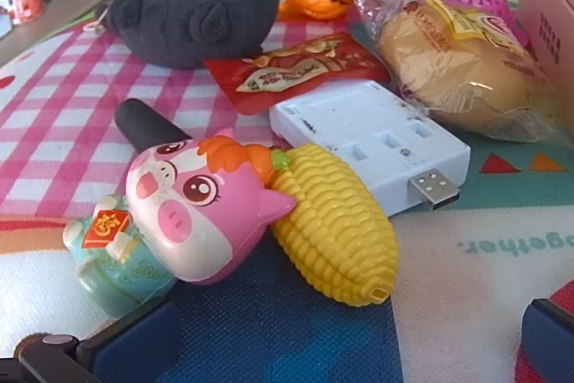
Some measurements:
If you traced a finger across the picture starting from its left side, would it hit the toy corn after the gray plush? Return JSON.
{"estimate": "yes"}
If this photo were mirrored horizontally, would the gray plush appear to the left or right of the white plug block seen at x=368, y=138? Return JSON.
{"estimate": "right"}
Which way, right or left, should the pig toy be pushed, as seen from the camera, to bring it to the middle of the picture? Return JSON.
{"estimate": "right"}
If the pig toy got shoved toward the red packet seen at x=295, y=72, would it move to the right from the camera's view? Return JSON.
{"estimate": "yes"}
